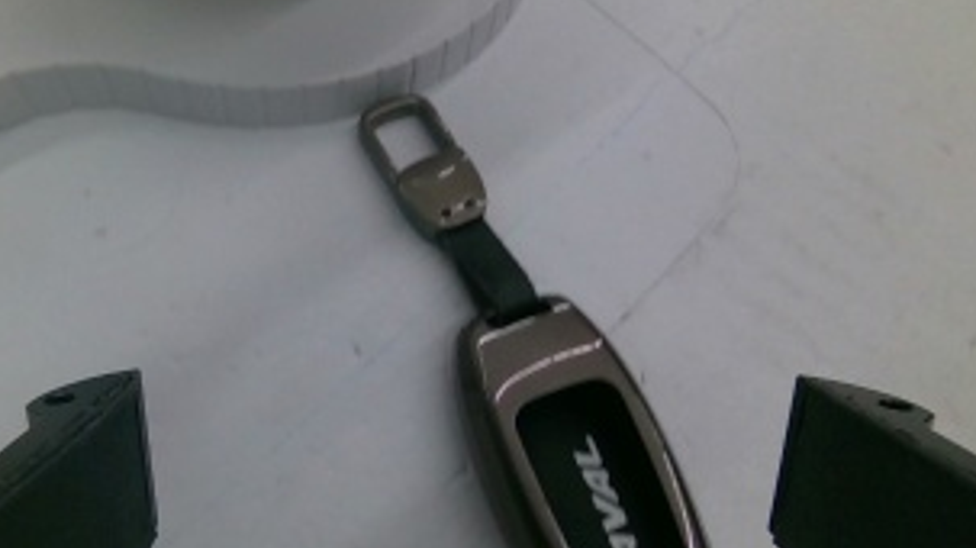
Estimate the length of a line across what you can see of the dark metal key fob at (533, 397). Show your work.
Real size ≈ 3.6 cm
Endpoints: (468, 431), (615, 357)
Apparent size = √((615 − 468)² + (431 − 357)²) = 165 px
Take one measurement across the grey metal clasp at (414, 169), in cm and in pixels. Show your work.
Real size ≈ 2.1 cm
Endpoints: (390, 184), (456, 144)
Apparent size = √((456 − 390)² + (184 − 144)²) = 77 px
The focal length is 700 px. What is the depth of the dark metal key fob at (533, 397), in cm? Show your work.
Depth = focal length × real size / apparent size = 700 × 3.6 / 165 = 15.3 cm
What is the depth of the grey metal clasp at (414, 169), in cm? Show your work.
Depth = focal length × real size / apparent size = 700 × 2.1 / 77 = 19.1 cm
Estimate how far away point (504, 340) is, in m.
0.156
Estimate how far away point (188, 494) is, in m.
0.157
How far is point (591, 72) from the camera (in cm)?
20.2
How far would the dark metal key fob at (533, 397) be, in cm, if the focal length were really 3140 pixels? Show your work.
Depth = focal length × real size / apparent size = 3140 × 3.6 / 165 = 68.5 cm
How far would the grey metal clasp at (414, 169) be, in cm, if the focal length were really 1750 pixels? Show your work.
Depth = focal length × real size / apparent size = 1750 × 2.1 / 77 = 47.7 cm
